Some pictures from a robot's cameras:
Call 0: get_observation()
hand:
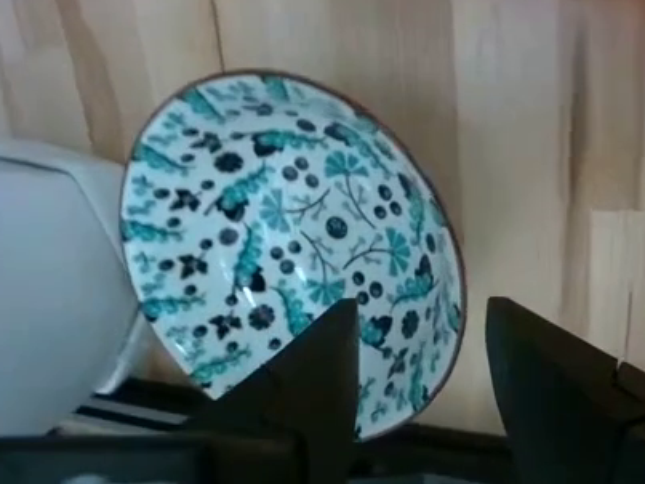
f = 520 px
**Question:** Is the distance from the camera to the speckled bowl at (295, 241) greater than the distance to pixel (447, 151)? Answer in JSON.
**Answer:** {"answer": true}

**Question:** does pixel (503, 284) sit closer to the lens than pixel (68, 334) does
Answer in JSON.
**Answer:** {"answer": true}

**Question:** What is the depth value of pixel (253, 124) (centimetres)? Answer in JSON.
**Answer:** {"answer_cm": 18}

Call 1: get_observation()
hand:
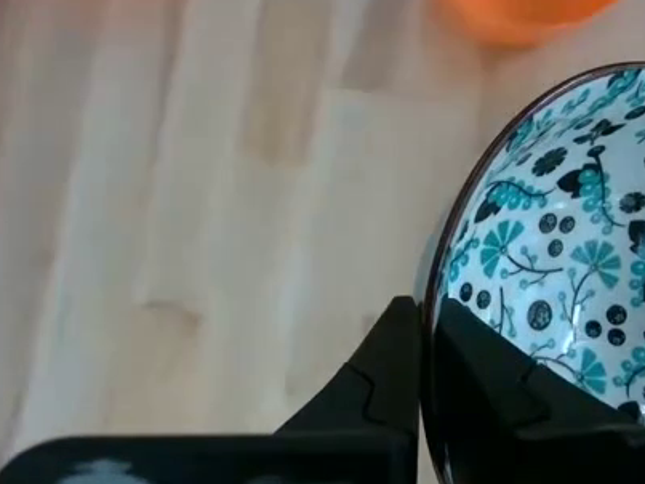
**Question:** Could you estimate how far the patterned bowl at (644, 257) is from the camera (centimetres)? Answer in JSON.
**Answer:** {"answer_cm": 15}

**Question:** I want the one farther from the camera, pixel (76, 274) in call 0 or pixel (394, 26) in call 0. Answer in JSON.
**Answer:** {"answer": "pixel (76, 274) in call 0"}

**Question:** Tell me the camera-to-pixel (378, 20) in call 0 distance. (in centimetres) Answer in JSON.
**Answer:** {"answer_cm": 18}

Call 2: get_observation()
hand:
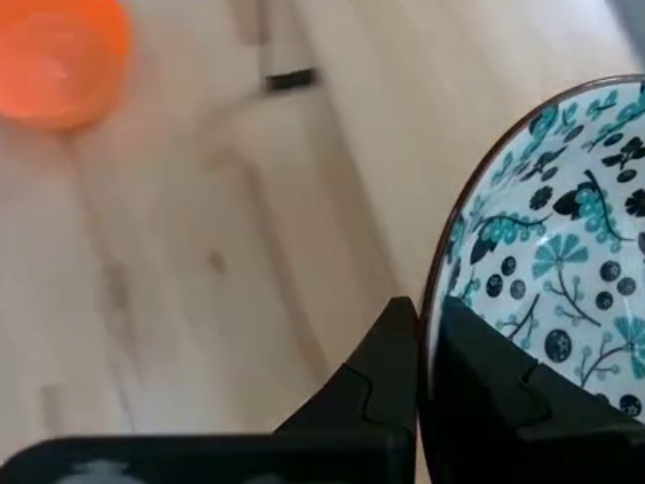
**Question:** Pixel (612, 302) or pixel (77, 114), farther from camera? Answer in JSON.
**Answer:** {"answer": "pixel (77, 114)"}

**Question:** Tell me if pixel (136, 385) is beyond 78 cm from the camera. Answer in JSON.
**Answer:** {"answer": false}

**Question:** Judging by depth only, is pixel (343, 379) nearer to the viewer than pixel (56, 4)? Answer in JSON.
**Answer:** {"answer": true}

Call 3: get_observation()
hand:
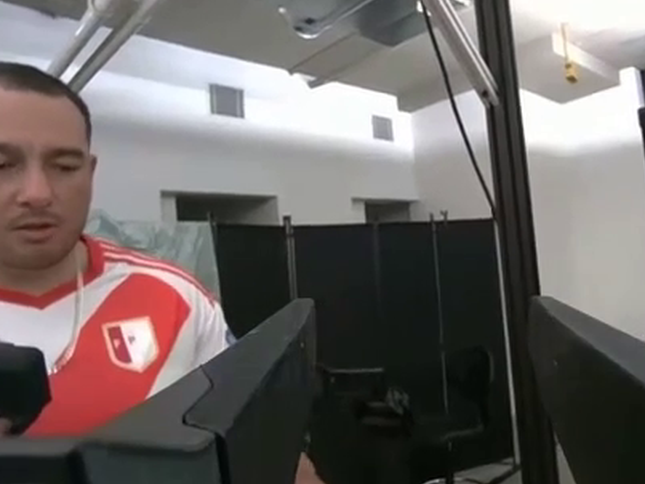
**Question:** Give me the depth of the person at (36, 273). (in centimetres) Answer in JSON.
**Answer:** {"answer_cm": 66}

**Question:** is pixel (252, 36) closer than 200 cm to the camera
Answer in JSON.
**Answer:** {"answer": false}

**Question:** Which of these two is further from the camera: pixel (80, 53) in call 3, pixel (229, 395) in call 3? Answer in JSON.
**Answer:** {"answer": "pixel (80, 53) in call 3"}

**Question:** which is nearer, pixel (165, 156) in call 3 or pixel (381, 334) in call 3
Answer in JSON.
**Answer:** {"answer": "pixel (381, 334) in call 3"}

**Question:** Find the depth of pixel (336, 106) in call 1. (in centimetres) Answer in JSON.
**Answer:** {"answer_cm": 31}

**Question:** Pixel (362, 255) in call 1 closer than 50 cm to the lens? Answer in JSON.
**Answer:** {"answer": true}

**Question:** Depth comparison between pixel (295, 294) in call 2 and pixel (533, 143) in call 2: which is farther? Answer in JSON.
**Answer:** {"answer": "pixel (295, 294) in call 2"}

